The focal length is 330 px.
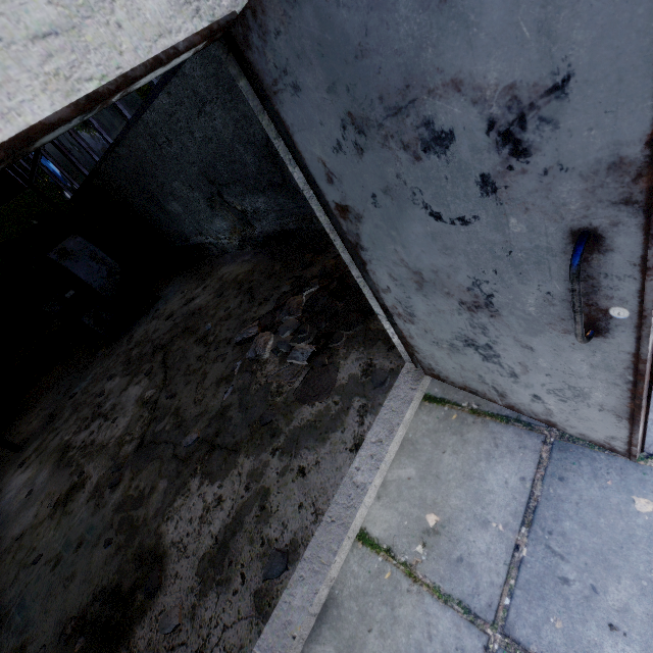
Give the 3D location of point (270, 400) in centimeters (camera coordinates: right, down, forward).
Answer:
(-53, 70, 309)

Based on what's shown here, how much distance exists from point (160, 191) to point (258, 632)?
7.12 m

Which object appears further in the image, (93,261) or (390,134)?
(93,261)

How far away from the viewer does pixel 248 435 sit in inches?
115

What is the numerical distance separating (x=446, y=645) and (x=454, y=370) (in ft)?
4.33

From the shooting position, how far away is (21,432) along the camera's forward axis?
6113 mm

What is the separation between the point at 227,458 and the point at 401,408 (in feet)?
5.31

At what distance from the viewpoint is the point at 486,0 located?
66 cm

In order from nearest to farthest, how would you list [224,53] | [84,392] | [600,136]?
1. [600,136]
2. [224,53]
3. [84,392]

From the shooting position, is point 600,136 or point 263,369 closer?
point 600,136

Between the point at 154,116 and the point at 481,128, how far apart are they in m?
5.58

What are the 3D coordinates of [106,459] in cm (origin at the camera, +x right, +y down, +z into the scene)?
(-262, 159, 389)

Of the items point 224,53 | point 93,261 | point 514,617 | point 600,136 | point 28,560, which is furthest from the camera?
point 93,261

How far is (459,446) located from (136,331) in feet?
21.9

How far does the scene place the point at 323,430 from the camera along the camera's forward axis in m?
2.54

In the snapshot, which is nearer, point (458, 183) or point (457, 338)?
point (458, 183)

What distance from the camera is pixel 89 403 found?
211 inches

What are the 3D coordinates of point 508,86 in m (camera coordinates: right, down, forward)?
(0.42, -0.55, 0.75)

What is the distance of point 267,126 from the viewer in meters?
1.50

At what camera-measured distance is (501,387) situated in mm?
1802

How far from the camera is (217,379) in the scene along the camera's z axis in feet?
12.6

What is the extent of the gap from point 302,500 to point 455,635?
3.53 feet

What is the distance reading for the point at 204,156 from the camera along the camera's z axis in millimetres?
4922
